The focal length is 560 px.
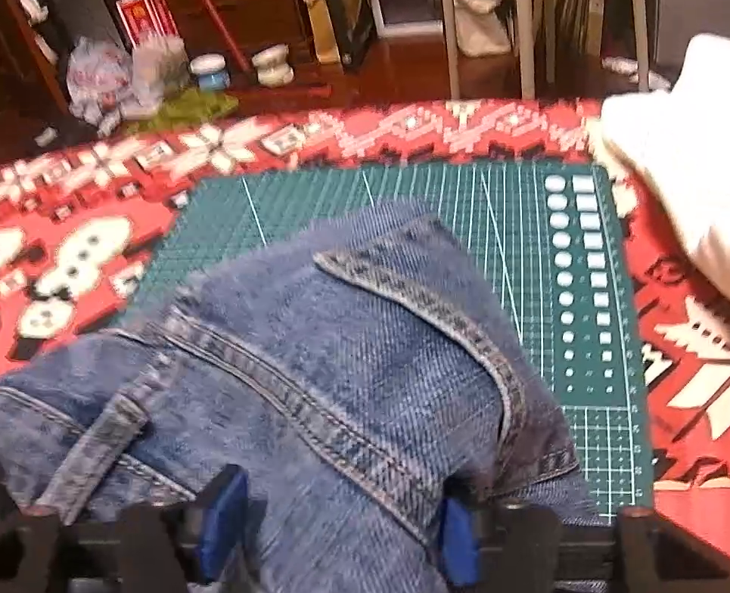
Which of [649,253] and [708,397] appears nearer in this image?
[708,397]

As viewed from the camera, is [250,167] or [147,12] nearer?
[250,167]

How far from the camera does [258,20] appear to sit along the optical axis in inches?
65.87

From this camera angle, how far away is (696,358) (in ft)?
0.76

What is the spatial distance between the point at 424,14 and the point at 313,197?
1.68 meters

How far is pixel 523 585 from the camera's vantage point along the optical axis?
0.208 feet

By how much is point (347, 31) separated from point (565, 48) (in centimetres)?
65.0

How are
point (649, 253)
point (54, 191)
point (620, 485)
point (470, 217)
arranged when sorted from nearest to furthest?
point (620, 485)
point (649, 253)
point (470, 217)
point (54, 191)

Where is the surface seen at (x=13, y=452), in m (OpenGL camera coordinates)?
(-0.107, -0.046, -0.142)

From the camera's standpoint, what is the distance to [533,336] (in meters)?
0.26

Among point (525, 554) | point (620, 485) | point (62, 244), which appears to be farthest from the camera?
point (62, 244)

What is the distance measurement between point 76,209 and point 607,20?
1.60 m

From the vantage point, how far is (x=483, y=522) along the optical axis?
0.09 metres

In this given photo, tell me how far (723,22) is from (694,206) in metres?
1.50

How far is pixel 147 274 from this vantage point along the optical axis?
347 millimetres

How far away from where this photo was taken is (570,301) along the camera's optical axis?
0.27m

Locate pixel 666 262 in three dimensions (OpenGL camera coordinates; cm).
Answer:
(16.5, 2.1, -27.5)

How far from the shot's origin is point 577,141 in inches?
14.50

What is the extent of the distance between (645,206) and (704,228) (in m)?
0.08

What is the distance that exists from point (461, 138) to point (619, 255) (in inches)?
6.33

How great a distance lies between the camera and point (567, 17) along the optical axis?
1.43 metres

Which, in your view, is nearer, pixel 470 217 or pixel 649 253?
pixel 649 253

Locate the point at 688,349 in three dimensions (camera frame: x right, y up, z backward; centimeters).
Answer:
(15.5, -2.2, -23.6)
